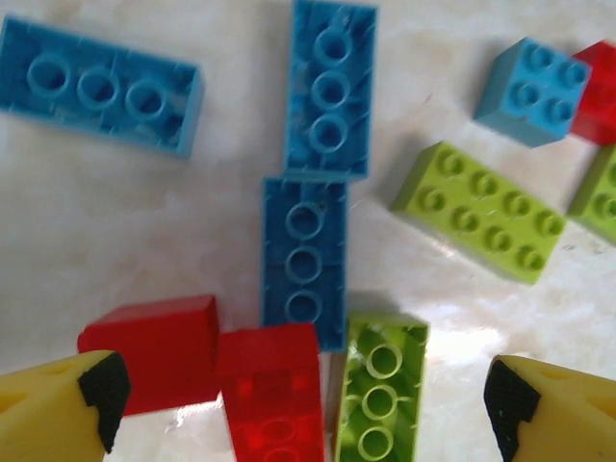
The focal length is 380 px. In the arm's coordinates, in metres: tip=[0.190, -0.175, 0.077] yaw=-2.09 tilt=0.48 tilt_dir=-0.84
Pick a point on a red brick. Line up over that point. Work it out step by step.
Red brick: at (269, 385)
Spot straight below the gripper: (291, 342)
Offset right in the picture ~ -0.007 m
Offset up in the picture ~ -0.012 m
Picture right, in the arm's axes = (cos(yaw), sin(yaw)) = (cos(-2.09), sin(-2.09)) = (-0.496, -0.868)
Picture up, in the arm's axes = (-sin(yaw), cos(yaw)) = (0.868, -0.496)
Move = offset right * picture right + offset up * picture up = -0.007 * (-0.496, -0.868) + (-0.012) * (0.868, -0.496) = (-0.007, 0.012) m
Target = tip + move = (0.190, -0.175) + (-0.007, 0.012) = (0.183, -0.163) m
Length of the move = sqrt((-0.007)**2 + 0.012**2) = 0.014 m
Lined up to begin with (within 0.02 m)? 0.014 < 0.02, so yes
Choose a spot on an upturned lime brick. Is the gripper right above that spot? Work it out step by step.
Upturned lime brick: at (379, 385)
Spot straight below the gripper: (291, 342)
Offset right in the picture ~ 0.036 m
Offset up in the picture ~ -0.023 m
Picture right, in the arm's axes = (cos(yaw), sin(yaw)) = (cos(-2.09), sin(-2.09)) = (-0.496, -0.868)
Picture up, in the arm's axes = (-sin(yaw), cos(yaw)) = (0.868, -0.496)
Move = offset right * picture right + offset up * picture up = 0.036 * (-0.496, -0.868) + (-0.023) * (0.868, -0.496) = (-0.038, -0.020) m
Target = tip + move = (0.190, -0.175) + (-0.038, -0.020) = (0.152, -0.195) m
Length of the move = sqrt((-0.038)**2 + (-0.020)**2) = 0.043 m
Lined up (within 0.02 m)? 0.043 >= 0.02, so no
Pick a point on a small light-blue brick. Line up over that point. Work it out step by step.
Small light-blue brick: at (531, 89)
Spot straight below the gripper: (291, 342)
Offset right in the picture ~ 0.099 m
Offset up in the picture ~ 0.093 m
Picture right, in the arm's axes = (cos(yaw), sin(yaw)) = (cos(-2.09), sin(-2.09)) = (-0.496, -0.868)
Picture up, in the arm's axes = (-sin(yaw), cos(yaw)) = (0.868, -0.496)
Move = offset right * picture right + offset up * picture up = 0.099 * (-0.496, -0.868) + 0.093 * (0.868, -0.496) = (0.032, -0.132) m
Target = tip + move = (0.190, -0.175) + (0.032, -0.132) = (0.222, -0.307) m
Length of the move = sqrt(0.032**2 + (-0.132)**2) = 0.136 m
Lined up to begin with (within 0.02 m)? 0.136 >= 0.02, so no
